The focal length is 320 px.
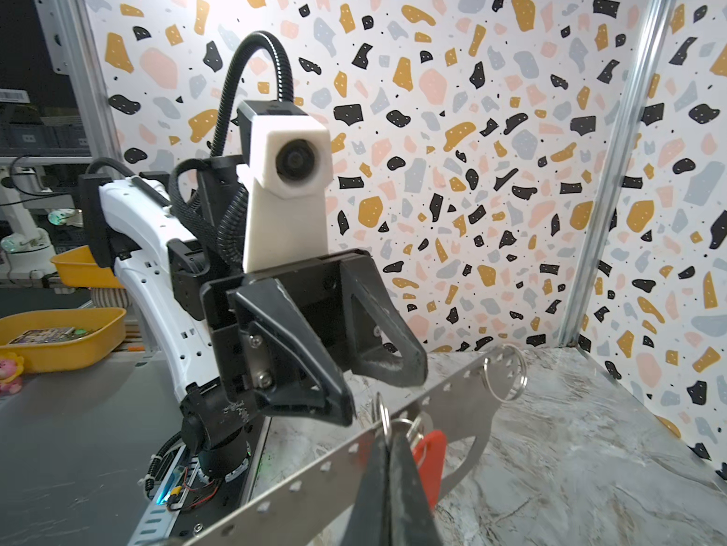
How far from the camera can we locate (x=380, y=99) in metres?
0.631

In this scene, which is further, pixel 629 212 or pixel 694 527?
pixel 629 212

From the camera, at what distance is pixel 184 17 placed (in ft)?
1.880

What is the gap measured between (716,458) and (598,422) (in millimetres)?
172

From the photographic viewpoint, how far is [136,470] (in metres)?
0.493

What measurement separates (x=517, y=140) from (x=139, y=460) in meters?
0.874

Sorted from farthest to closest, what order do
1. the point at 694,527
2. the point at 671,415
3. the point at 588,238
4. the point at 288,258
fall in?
the point at 588,238 → the point at 671,415 → the point at 694,527 → the point at 288,258

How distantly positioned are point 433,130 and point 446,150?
48mm

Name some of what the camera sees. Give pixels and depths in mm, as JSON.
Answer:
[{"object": "key", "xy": [429, 450], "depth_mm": 109}]

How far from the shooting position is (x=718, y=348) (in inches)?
18.71

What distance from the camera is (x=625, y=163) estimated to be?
0.645m

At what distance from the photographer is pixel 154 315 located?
424mm

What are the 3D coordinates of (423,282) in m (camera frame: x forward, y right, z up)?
(0.760, 0.150, -0.021)

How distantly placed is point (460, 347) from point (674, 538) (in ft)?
1.598

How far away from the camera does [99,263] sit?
0.433 metres

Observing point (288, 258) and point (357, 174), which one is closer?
point (288, 258)

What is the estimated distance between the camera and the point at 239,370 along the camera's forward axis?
0.181 m

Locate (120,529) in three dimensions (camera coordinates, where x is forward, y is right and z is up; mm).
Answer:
(423, -301, -300)
